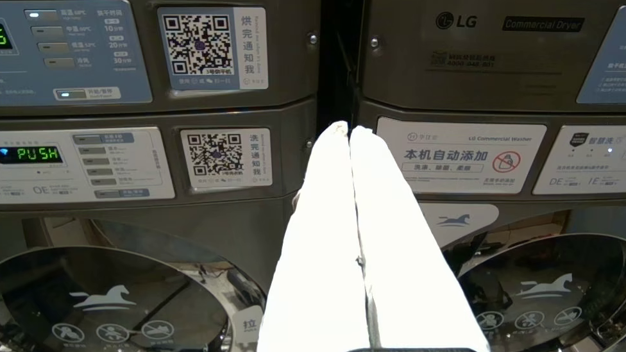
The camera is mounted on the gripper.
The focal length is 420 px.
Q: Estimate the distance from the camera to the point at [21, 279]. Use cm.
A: I'd say 63.0 centimeters.
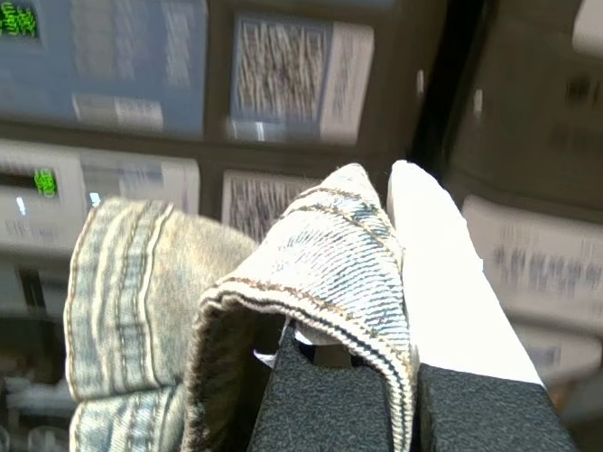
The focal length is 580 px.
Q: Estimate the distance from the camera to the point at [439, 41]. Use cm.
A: I'd say 43.9 centimeters.
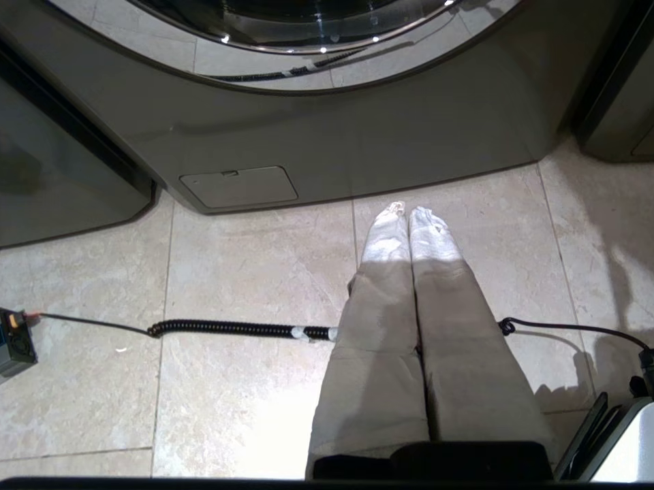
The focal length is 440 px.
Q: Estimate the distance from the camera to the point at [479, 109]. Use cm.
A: I'd say 57.9 centimeters.
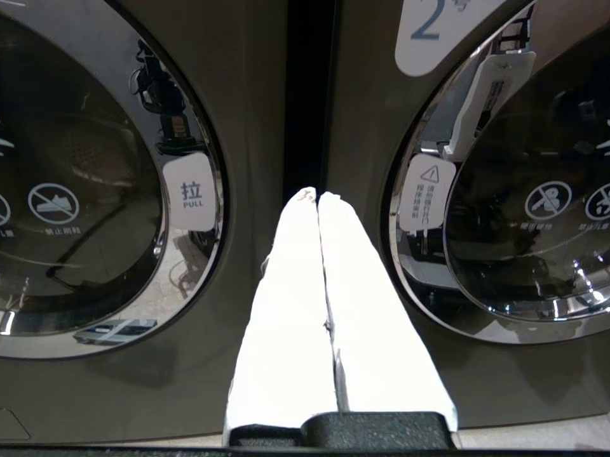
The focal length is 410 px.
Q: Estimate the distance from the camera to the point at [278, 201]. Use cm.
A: I'd say 50.0 centimeters.
